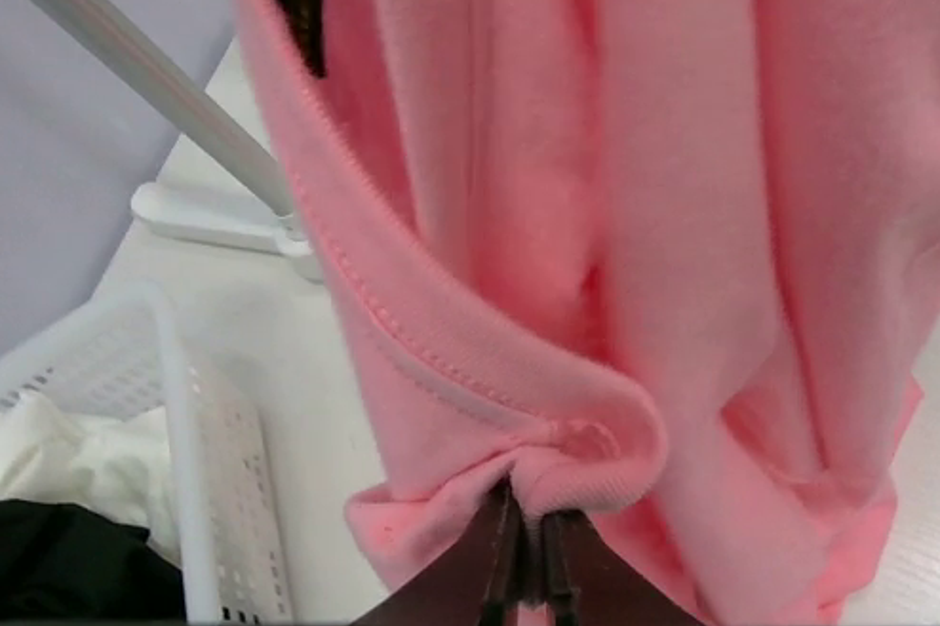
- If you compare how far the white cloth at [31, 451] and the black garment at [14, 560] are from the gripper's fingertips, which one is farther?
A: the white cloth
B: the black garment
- A
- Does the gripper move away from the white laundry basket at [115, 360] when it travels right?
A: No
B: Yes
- B
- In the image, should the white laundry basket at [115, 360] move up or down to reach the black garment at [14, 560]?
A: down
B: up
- A
